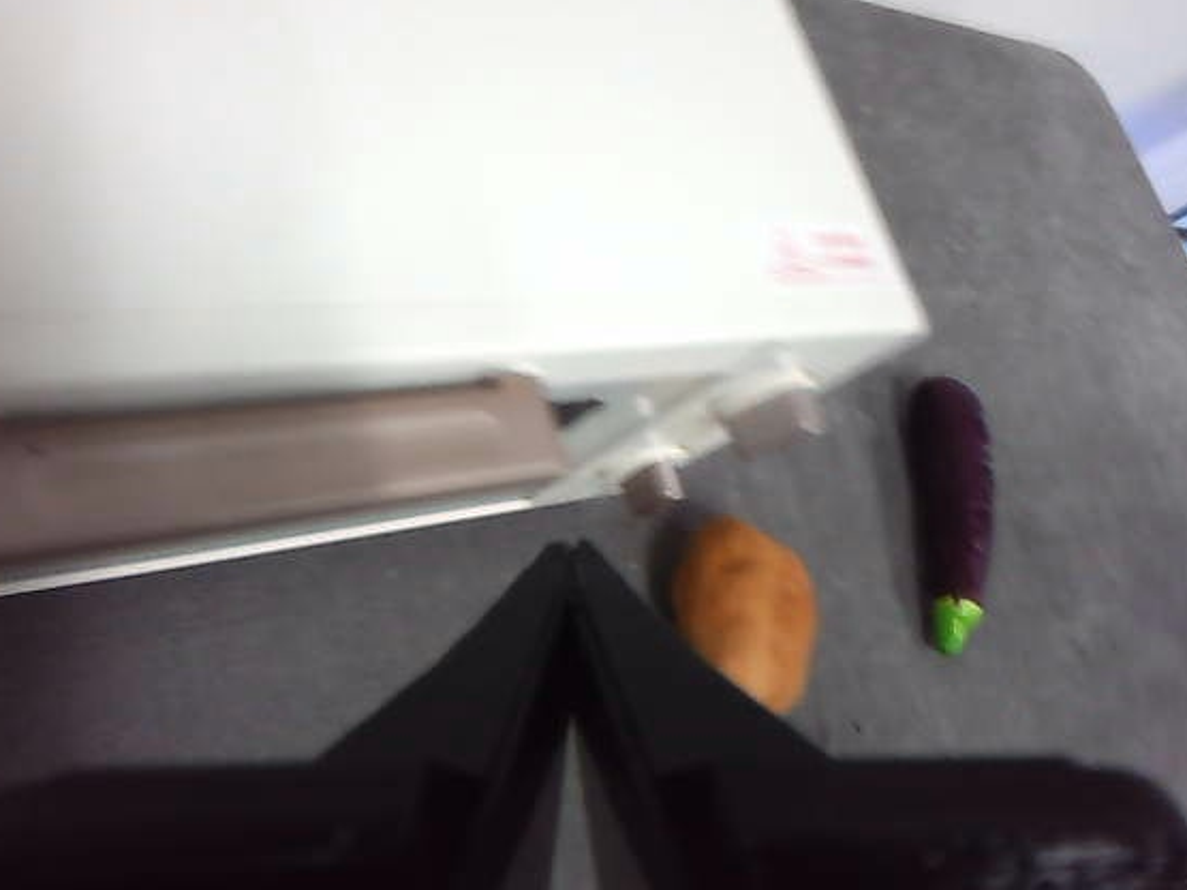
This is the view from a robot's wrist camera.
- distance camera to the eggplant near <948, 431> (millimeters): 574
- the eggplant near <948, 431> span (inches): 6.2
